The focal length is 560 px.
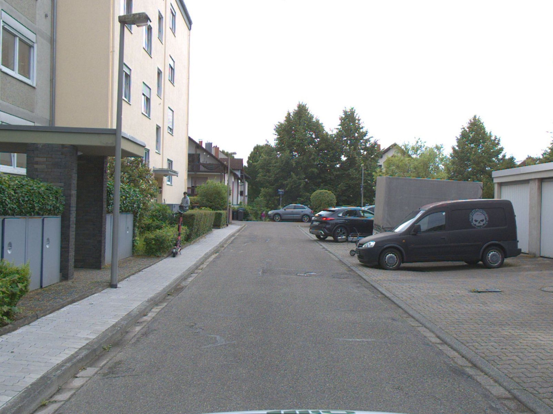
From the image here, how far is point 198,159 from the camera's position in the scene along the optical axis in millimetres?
68458

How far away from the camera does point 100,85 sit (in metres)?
19.6

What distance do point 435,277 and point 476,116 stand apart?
157 feet

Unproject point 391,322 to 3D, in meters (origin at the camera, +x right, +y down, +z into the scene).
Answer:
(1.51, 1.45, 7.31)

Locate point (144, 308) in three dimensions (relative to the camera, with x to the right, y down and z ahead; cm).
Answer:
(-187, 137, 795)

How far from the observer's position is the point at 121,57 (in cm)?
958

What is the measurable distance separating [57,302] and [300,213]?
142ft

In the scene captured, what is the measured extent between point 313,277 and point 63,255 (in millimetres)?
5034

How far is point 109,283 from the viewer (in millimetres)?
9578

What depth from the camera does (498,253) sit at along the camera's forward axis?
47.4 feet

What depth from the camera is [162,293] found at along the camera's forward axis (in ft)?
31.0

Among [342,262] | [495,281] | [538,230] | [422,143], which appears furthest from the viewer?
[422,143]

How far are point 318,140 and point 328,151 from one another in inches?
64.8

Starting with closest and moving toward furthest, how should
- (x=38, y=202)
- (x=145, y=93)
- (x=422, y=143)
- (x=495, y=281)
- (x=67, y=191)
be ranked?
(x=38, y=202), (x=67, y=191), (x=495, y=281), (x=145, y=93), (x=422, y=143)

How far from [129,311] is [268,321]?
6.42 ft

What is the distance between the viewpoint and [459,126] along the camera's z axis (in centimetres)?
5734

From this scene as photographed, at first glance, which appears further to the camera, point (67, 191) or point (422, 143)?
point (422, 143)

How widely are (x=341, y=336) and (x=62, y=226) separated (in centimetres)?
557

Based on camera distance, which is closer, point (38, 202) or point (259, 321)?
point (259, 321)

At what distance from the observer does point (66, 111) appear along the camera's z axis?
19645 mm

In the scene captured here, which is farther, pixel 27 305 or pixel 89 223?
pixel 89 223

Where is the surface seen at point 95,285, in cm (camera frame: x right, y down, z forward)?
(-304, 127, 942)

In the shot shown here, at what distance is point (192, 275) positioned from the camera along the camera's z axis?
12372mm
